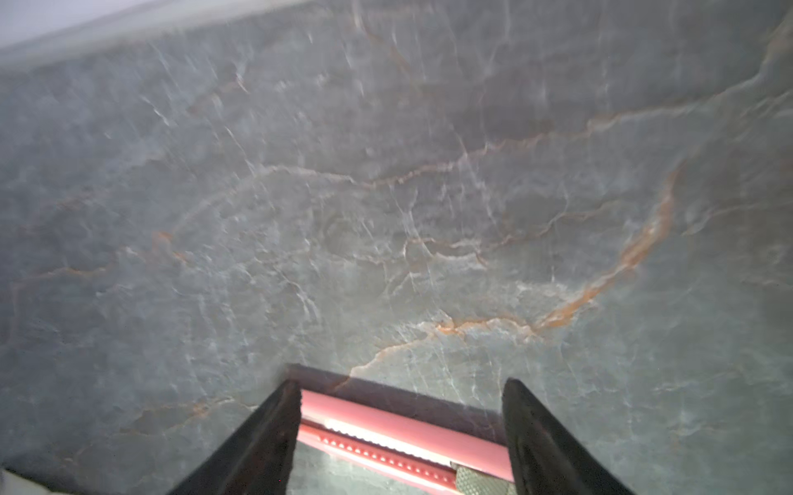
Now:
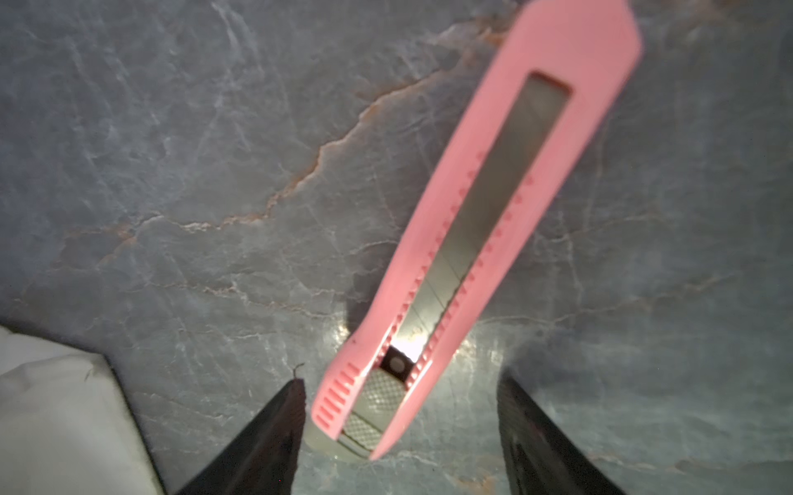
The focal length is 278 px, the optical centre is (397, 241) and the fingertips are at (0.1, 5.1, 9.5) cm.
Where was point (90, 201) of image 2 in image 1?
[177, 385]
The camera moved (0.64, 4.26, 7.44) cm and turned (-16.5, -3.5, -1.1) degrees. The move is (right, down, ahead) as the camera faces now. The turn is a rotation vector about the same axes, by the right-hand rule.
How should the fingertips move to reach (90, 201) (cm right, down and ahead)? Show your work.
Match in image 1: (177, 385)
Lens distortion: small
Without the rotation = (177, 385) rotated by (16.5, 3.5, 1.1) degrees = (220, 287)
Shift in x = 220 - 90 = 130 px
Pixels from centre = 220 - 397 = -177 px
Depth = (focal length × move right - pixels from centre × move ahead) / shift = (278 × 0.64 - (-177) × 7.44) / 130 = (177.92 - (-1316.88)) / 130 = 1494.8 / 130 = 11.5 cm
Right of the camera = (x - centre x) × depth / focal length = (90 - 397) × 11.5 / 278 = -12.7 cm
Down from the camera = (y - centre y) × depth / focal length = (201 - 241) × 11.5 / 278 = -1.7 cm
From the fingertips = (right, down, depth) - fingertips = (-12.7, -1.7, 11.5) - (0.1, 5.1, 9.5) = (-12.8, -6.8, 2.0) cm
Between the fingers? no
